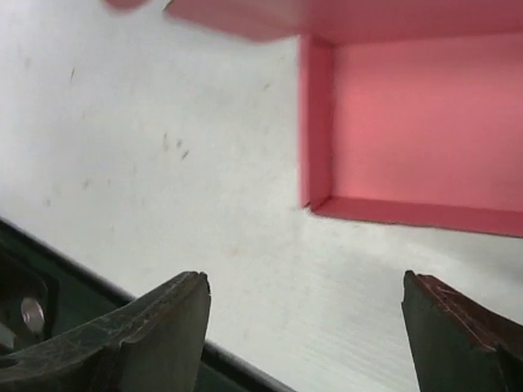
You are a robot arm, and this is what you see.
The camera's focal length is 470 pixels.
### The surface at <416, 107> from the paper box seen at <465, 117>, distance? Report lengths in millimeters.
22 mm

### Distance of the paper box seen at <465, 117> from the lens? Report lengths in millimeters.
197 mm

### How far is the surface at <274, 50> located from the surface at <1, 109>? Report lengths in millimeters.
261 mm

